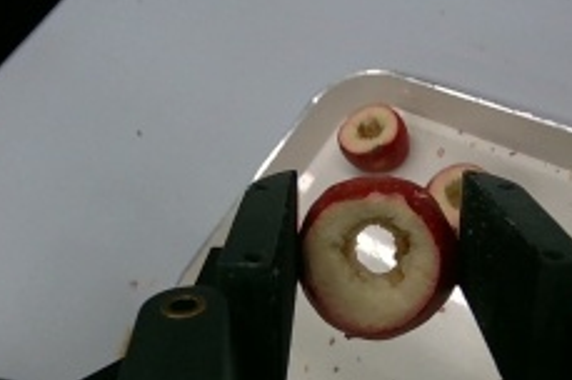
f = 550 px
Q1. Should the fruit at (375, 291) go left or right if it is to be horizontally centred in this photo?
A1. left

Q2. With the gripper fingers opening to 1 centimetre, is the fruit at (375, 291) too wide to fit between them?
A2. Yes

